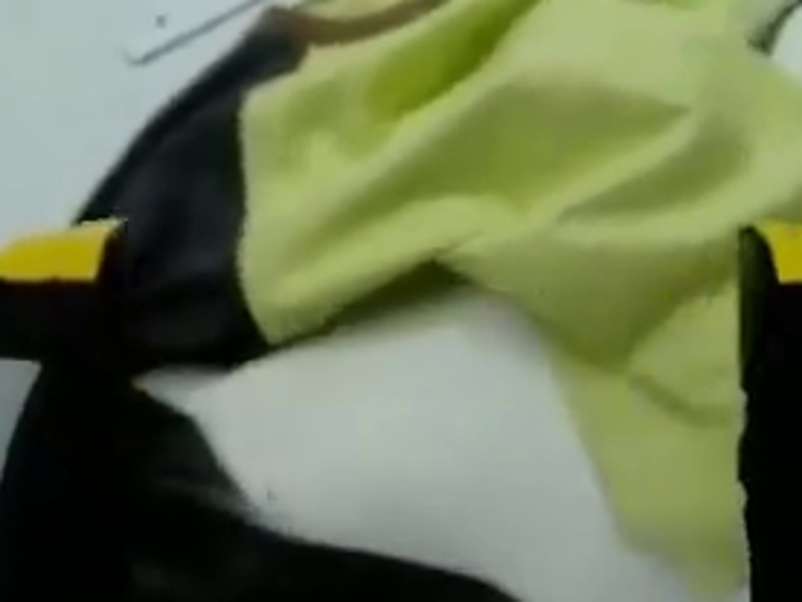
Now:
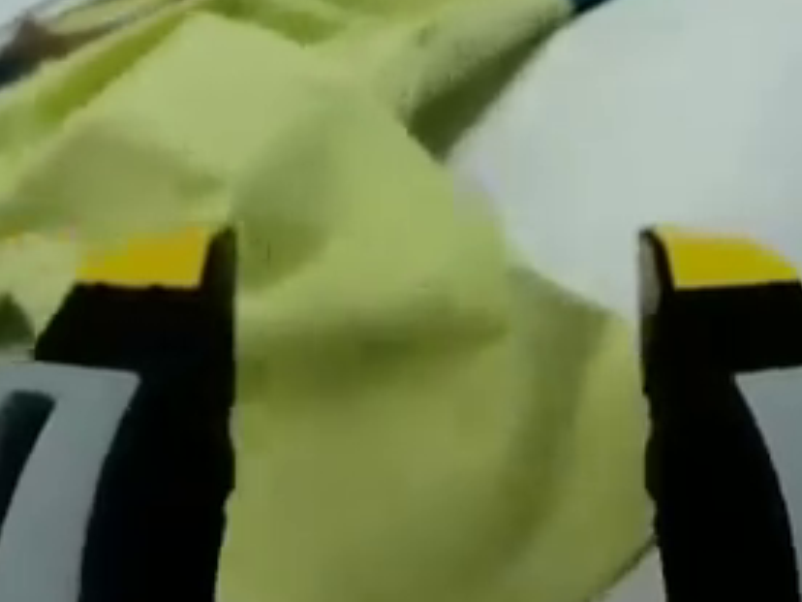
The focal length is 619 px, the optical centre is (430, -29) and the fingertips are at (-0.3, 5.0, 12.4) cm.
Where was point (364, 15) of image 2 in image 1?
[658, 3]
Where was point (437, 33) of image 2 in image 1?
[742, 14]
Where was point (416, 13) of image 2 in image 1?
out of view
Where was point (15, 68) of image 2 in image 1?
[278, 53]
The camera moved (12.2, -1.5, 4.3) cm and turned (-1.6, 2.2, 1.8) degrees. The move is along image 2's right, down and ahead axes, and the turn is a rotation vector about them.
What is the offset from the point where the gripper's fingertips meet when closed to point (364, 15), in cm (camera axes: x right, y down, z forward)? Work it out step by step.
Match in image 1: (658, 3)
Lens distortion: small
Without the rotation = (658, 3) rotated by (1.6, -2.2, -1.8) degrees = (632, -21)
Disparity in x = 632 − 364 = 268 px
Pixels from centre = 632 − 430 = 202 px
Depth = (focal length × move right − pixels from centre × move ahead) ÷ disparity = (619 × 12.2 − 202 × 4.3) ÷ 268 = (7551.8 − 868.6) ÷ 268 = 6683.2 ÷ 268 = 24.9 cm
Right of the camera = (x − centre x) × depth ÷ focal length = (364 − 430) × 24.9 ÷ 619 = -2.7 cm
Down from the camera = (y − centre y) × depth ÷ focal length = (15 − (-29)) × 24.9 ÷ 619 = 1.8 cm
From the fingertips = (right, down, depth) − fingertips = (-2.7, 1.8, 24.9) − (-0.3, 5.0, 12.4) = (-2.4, -3.2, 12.5) cm
Between the fingers? no
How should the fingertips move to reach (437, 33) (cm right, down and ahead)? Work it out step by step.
Match in image 1: (742, 14)
Lens distortion: too large to triangulate
Estimated depth ≈ 21.0 cm
Right of the camera = (x − centre x) × depth ÷ focal length = (437 − 430) × 21.0 ÷ 619 = 0.2 cm
Down from the camera = (y − centre y) × depth ÷ focal length = (33 − (-29)) × 21.0 ÷ 619 = 2.1 cm
From the fingertips = (right, down, depth) − fingertips = (0.2, 2.1, 21.0) − (-0.3, 5.0, 12.4) = (0.5, -2.9, 8.6) cm
Between the fingers? no
